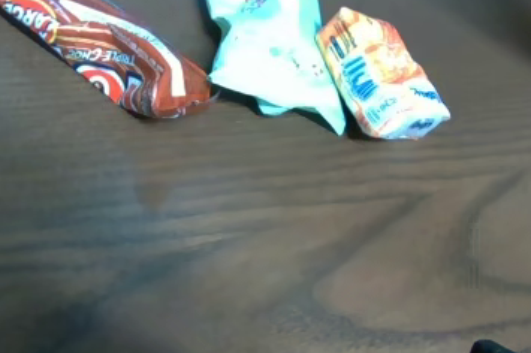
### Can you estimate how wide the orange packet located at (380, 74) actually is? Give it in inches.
That'd be about 2 inches.

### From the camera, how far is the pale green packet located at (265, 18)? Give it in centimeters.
Looks like 26 centimeters.

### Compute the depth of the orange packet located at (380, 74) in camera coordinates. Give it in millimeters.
254 millimeters, roughly.

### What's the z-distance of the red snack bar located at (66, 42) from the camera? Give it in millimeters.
Approximately 227 millimeters.

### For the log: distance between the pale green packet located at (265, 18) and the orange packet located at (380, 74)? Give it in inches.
roughly 3 inches

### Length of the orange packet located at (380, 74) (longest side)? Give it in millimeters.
Around 82 millimeters, longest side.

